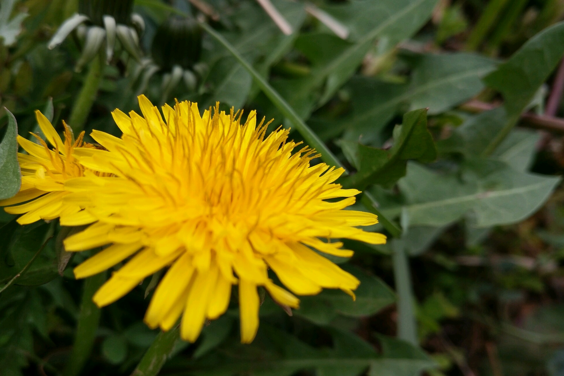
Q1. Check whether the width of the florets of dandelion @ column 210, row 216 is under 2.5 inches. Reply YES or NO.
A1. YES

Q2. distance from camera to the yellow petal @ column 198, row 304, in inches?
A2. 2.3 inches

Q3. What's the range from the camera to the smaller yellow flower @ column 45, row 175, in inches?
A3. 2.8 inches

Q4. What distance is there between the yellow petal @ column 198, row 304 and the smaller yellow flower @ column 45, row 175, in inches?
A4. 1.1 inches

